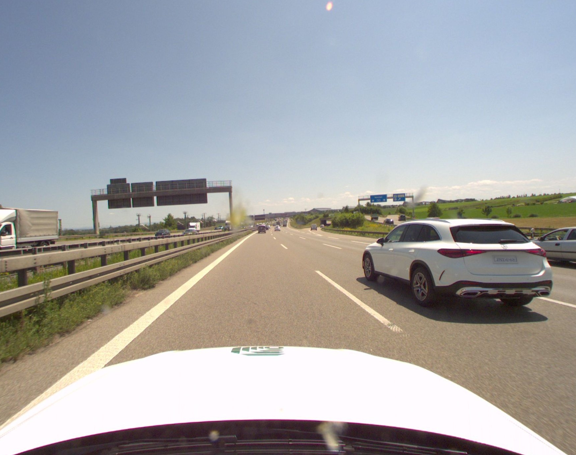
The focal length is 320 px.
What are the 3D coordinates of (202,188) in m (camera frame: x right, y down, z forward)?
(-14.70, -6.52, 52.89)

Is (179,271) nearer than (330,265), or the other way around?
(179,271)

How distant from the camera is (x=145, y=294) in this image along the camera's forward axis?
719cm

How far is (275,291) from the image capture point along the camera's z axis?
7722mm

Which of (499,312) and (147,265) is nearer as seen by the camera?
(499,312)

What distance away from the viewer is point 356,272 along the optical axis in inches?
428

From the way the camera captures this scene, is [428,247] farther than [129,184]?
No

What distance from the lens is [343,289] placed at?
8093mm

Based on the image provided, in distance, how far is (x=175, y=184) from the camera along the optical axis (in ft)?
177

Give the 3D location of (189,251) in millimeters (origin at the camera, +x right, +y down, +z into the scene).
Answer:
(-4145, 978, 12905)

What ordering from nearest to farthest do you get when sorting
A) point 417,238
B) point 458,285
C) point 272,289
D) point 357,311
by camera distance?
point 458,285
point 357,311
point 417,238
point 272,289

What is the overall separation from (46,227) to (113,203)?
33975 millimetres

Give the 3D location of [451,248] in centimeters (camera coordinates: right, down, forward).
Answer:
(262, 34, 557)

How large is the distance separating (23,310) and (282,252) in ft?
54.5

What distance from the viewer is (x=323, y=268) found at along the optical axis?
12011 mm

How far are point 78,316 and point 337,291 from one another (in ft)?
17.5

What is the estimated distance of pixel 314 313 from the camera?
5.82 metres

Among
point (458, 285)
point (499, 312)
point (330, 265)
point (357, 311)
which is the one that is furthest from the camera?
point (330, 265)

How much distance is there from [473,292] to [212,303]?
4.46m

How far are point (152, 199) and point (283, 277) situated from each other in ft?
166

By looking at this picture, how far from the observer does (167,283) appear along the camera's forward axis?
8.67m

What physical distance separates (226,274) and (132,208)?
5058 cm

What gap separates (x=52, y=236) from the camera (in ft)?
75.0
